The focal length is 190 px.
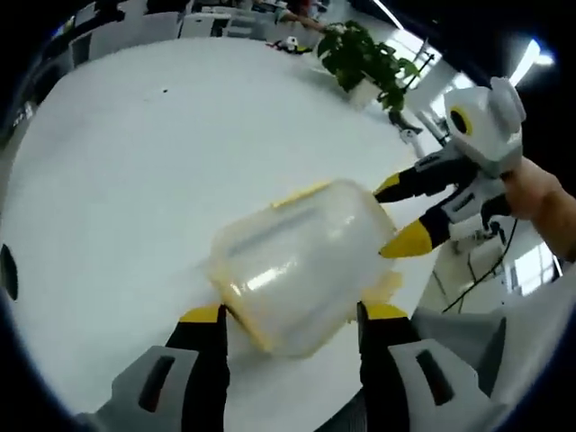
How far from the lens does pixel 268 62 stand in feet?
1.633

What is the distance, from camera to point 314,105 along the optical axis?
1.394ft

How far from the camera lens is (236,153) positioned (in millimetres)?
252

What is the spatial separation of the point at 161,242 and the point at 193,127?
0.185m

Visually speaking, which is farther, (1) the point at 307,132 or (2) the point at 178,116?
(1) the point at 307,132

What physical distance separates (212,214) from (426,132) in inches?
58.47

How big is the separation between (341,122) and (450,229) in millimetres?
404

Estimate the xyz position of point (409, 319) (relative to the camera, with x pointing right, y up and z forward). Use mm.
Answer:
(196, -172, 242)

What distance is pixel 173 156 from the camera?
208 millimetres

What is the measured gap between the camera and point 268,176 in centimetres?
25.5

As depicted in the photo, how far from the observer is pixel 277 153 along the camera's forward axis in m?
0.284

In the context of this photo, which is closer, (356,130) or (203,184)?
(203,184)

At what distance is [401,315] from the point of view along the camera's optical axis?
7.8 cm

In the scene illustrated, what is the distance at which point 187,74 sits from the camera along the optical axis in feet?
1.011

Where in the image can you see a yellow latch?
[301, 193]

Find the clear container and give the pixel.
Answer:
(301, 266)

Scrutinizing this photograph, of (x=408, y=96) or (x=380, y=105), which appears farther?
(x=408, y=96)

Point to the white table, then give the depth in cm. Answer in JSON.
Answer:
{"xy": [135, 162], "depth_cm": 18.0}

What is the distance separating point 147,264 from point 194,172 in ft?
0.409

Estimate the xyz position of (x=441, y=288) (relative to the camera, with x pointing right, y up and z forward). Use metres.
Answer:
(1.720, -0.834, 1.597)

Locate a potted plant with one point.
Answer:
(365, 53)
